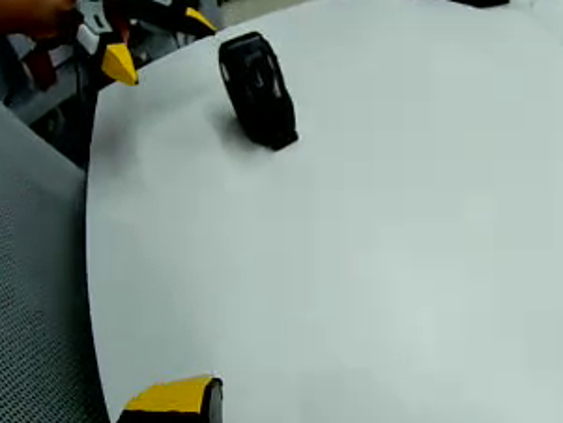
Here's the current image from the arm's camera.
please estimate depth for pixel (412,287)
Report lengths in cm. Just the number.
20.7

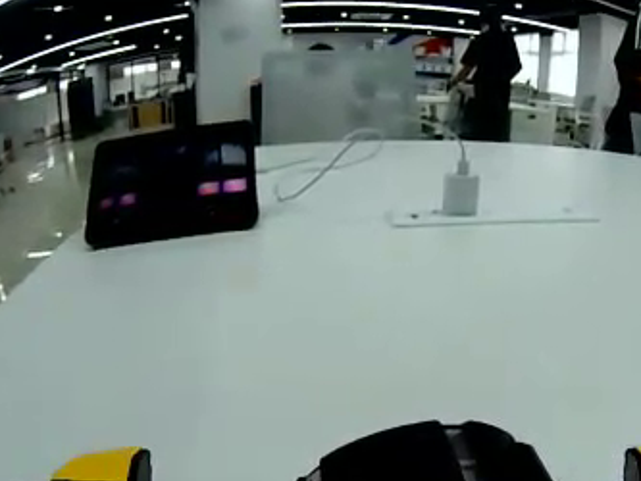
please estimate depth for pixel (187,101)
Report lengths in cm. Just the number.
475.2

